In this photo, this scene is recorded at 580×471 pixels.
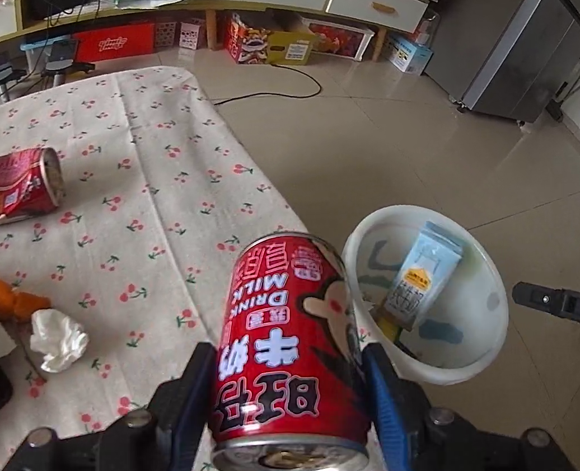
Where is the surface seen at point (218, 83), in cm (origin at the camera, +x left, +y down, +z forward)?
(21.5, -46.5, 96.0)

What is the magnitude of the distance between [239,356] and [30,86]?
3.736 ft

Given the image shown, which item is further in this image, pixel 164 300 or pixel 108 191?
pixel 108 191

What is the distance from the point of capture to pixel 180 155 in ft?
0.96

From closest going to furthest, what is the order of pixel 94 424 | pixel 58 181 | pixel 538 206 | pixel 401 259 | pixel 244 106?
1. pixel 94 424
2. pixel 58 181
3. pixel 401 259
4. pixel 244 106
5. pixel 538 206

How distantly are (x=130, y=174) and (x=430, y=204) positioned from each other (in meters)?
0.81

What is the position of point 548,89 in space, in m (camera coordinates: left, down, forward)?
(-1.473, -0.883, 1.435)

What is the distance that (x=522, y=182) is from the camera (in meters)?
1.20

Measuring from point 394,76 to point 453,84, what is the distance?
289 mm

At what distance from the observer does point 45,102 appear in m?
0.29

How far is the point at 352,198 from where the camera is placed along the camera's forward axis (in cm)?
80.3

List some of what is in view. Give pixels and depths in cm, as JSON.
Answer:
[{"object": "desk", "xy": [168, 150], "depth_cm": 29.1}, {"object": "red milk can", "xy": [288, 356], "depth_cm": 9.1}, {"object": "crushed can", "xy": [11, 189], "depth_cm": 19.6}]

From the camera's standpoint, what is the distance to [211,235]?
252 millimetres

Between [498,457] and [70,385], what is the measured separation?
0.21m

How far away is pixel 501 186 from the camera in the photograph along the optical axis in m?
1.10

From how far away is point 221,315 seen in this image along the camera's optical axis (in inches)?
8.52

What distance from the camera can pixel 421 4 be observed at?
1.14 m

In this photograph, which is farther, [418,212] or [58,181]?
[418,212]
